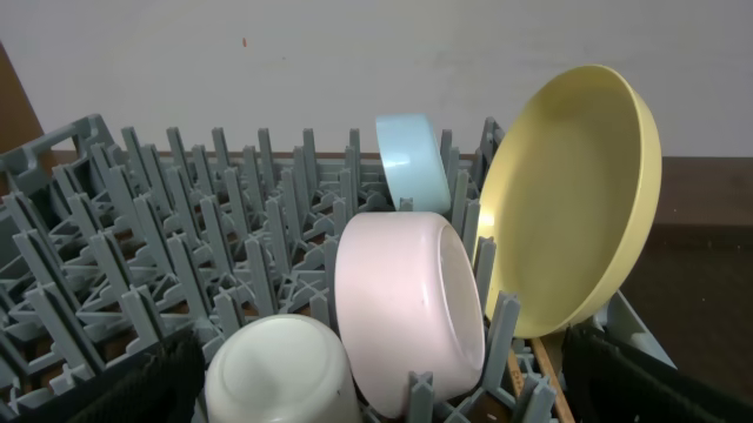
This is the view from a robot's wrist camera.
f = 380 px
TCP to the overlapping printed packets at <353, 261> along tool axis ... overlapping printed packets not found
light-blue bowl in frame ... yep
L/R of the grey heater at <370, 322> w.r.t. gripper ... not visible
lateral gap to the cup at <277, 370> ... 4 cm left
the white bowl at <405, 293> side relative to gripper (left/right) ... right
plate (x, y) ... <578, 201>
